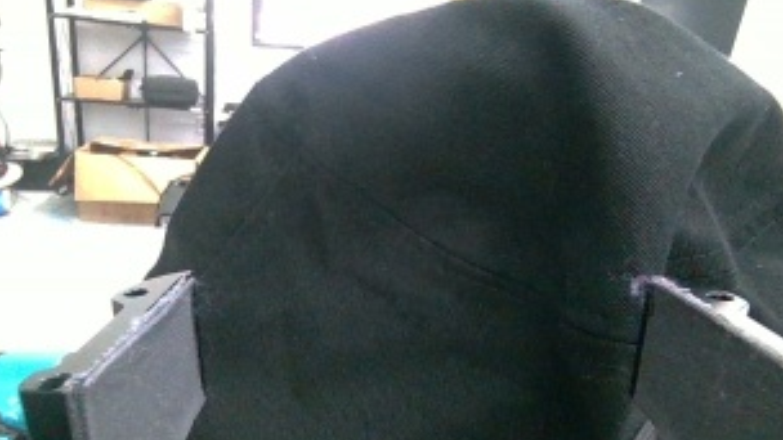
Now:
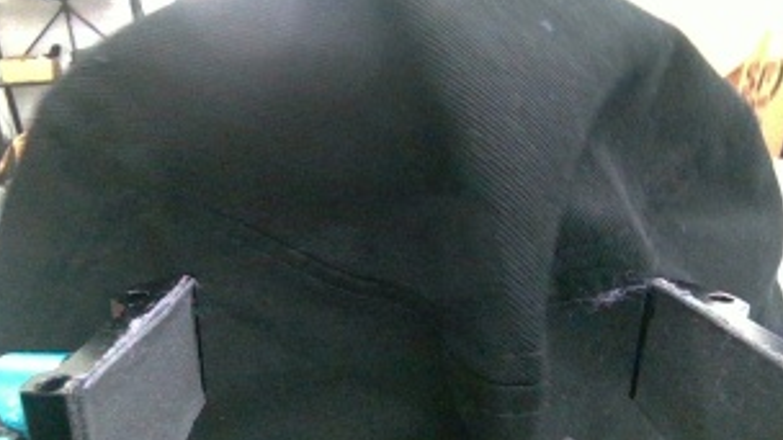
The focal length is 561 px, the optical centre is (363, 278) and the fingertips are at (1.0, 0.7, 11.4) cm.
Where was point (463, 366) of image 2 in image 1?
[581, 330]
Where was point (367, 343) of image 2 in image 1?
[475, 323]
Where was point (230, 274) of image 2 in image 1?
[367, 250]
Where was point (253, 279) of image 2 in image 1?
[385, 258]
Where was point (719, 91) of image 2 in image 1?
out of view
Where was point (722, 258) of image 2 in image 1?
out of view
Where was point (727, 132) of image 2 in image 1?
out of view
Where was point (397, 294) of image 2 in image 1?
[508, 284]
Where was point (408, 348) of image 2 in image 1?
[514, 333]
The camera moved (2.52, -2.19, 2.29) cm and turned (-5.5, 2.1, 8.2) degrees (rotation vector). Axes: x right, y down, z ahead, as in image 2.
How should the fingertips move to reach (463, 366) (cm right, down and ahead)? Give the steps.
Match in image 1: (581, 330)
Lens distortion: small
With the camera's turn undone = (581, 330) rotated by (5.5, -2.1, -8.2) degrees = (559, 246)
Parallax in y = 246 - 366 = -120 px
Pixels from centre = 246 - 278 = -32 px
Depth = (focal length * move down - pixels from centre * move ahead) / parallax = (561 * (-2.19) - (-32) * 2.29) / (-120) = (-1228.59 - (-73.28)) / (-120) = -1155.31 / (-120) = 9.6 cm
Right of the camera = (x - centre x) * depth / focal length = (463 - 363) * 9.6 / 561 = 1.7 cm
Down from the camera = (y - centre y) * depth / focal length = (366 - 278) * 9.6 / 561 = 1.5 cm
Offset = (right, down, depth) - fingertips = (1.7, 1.5, 9.6) - (1.0, 0.7, 11.4) = (0.7, 0.8, -1.8) cm
If I closed now, would that point be between the fingertips? yes
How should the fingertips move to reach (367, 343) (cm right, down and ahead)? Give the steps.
Match in image 1: (475, 323)
Lens distortion: small
With the camera's turn undone = (475, 323) rotated by (5.5, -2.1, -8.2) degrees = (455, 254)
Parallax in y = 254 - 343 = -89 px
Pixels from centre = 254 - 278 = -24 px
Depth = (focal length * move down - pixels from centre * move ahead) / parallax = (561 * (-2.19) - (-24) * 2.29) / (-89) = (-1228.59 - (-54.96)) / (-89) = -1173.63 / (-89) = 13.2 cm
Right of the camera = (x - centre x) * depth / focal length = (367 - 363) * 13.2 / 561 = 0.1 cm
Down from the camera = (y - centre y) * depth / focal length = (343 - 278) * 13.2 / 561 = 1.5 cm
Offset = (right, down, depth) - fingertips = (0.1, 1.5, 13.2) - (1.0, 0.7, 11.4) = (-0.9, 0.8, 1.8) cm
If I closed now, would that point be between the fingertips? no
